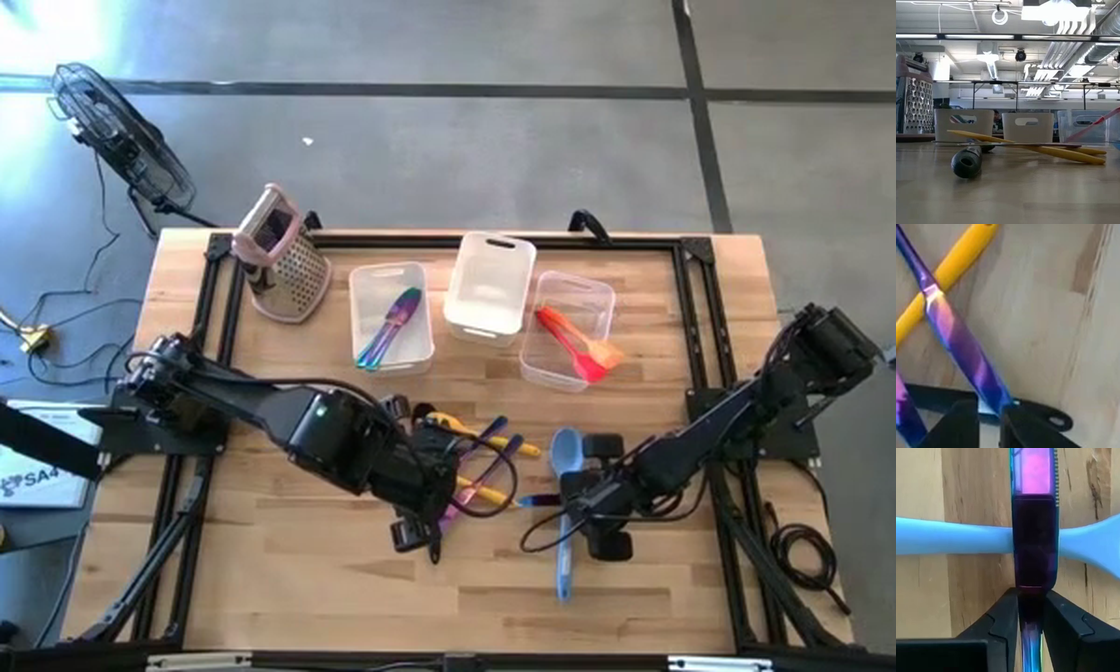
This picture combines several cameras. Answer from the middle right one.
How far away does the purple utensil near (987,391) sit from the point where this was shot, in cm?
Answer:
32.0 centimeters from the camera.
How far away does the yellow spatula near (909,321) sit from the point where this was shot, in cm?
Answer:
Somewhere near 32.1 centimeters.
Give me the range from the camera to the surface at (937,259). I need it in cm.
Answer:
Estimated at 34.6 centimeters.
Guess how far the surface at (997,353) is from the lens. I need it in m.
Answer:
Around 0.347 meters.
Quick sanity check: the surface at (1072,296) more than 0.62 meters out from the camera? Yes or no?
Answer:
no
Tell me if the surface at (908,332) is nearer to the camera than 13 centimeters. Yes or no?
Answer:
no
